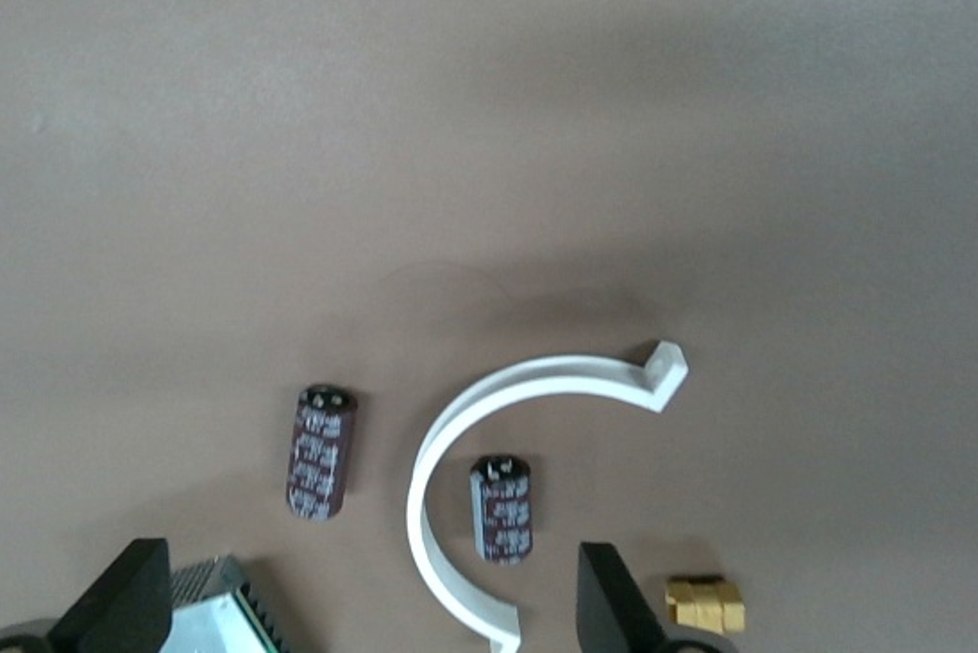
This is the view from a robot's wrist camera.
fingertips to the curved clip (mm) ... 166
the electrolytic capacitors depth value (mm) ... 332
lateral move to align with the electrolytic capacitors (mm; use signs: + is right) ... -34
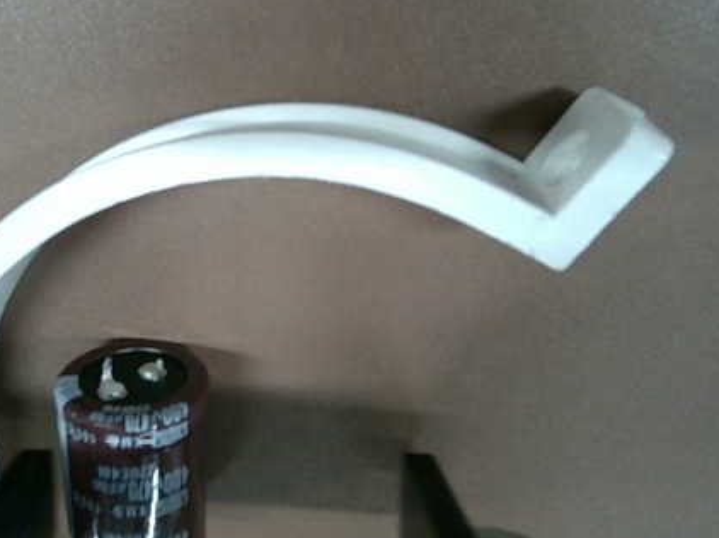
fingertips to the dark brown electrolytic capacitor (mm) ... 48
